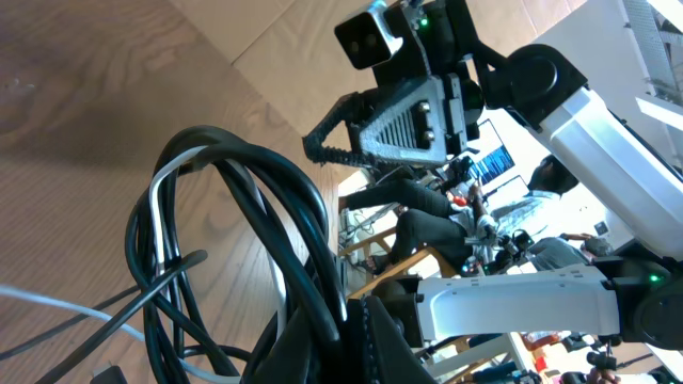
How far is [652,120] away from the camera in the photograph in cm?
397.9

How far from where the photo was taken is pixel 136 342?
0.976ft

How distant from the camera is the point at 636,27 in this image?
3692 mm

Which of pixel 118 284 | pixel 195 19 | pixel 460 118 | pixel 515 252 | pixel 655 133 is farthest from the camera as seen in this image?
pixel 655 133

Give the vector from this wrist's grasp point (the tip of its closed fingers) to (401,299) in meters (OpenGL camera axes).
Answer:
(0.066, -0.088, -0.298)

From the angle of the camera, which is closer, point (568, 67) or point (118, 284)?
point (568, 67)

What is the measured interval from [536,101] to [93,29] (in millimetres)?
573

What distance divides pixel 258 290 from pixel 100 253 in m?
0.192

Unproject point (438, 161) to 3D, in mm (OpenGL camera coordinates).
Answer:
(69, 23, -254)

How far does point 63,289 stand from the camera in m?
0.277

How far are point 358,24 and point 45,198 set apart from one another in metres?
0.310

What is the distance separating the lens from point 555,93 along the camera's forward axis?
0.296 metres

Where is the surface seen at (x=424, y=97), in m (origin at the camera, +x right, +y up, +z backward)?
(0.056, 0.067, -0.244)

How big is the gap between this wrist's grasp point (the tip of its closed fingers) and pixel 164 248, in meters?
0.095

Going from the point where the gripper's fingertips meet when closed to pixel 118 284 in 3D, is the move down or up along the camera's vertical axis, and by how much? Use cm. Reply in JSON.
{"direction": "down", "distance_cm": 5.0}

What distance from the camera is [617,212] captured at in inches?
12.55

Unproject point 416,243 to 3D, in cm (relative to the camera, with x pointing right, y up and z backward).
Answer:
(36.9, -26.1, -176.5)

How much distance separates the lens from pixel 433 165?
259mm

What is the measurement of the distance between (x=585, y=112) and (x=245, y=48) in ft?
2.309

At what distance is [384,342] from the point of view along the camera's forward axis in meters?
0.067

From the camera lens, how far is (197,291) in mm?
379

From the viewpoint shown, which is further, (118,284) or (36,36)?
(36,36)

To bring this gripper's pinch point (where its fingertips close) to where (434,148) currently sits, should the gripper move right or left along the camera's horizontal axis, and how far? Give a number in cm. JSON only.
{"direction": "right", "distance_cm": 6.7}

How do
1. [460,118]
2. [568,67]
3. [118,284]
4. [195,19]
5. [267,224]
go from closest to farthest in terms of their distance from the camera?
[267,224], [460,118], [568,67], [118,284], [195,19]

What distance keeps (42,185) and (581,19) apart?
4742 mm

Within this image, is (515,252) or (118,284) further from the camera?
(515,252)

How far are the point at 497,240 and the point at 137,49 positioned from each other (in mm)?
1729
